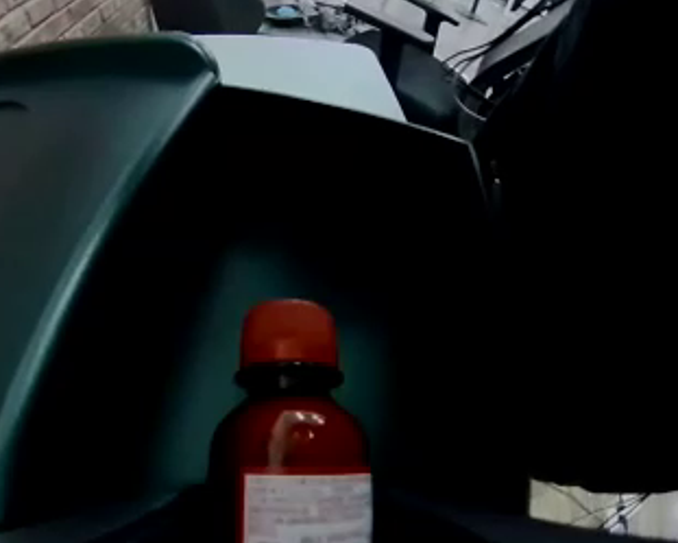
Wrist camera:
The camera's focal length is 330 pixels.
**Does point (306, 419) fall at a range of less than 0.05 metres from the camera? (Y/N)**
N.

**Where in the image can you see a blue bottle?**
No blue bottle in view, so I can't say.

**Give a pixel on the small bottle, and its distance along the optical axis in m.**
(297, 511), 0.065 metres

